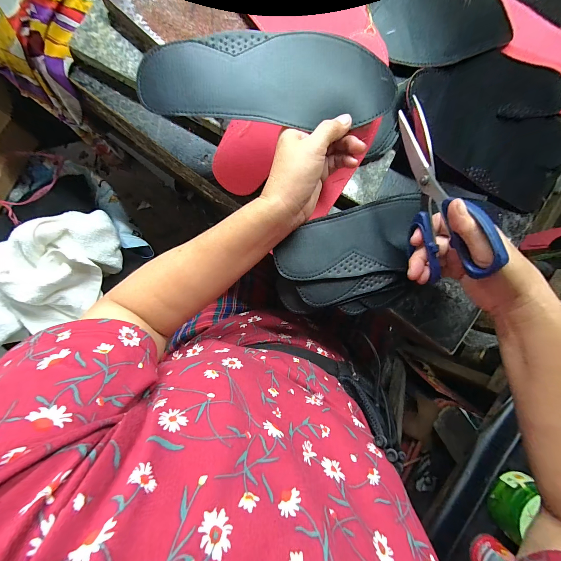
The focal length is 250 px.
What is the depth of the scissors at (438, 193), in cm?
25.5
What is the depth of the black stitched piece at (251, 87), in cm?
24.1
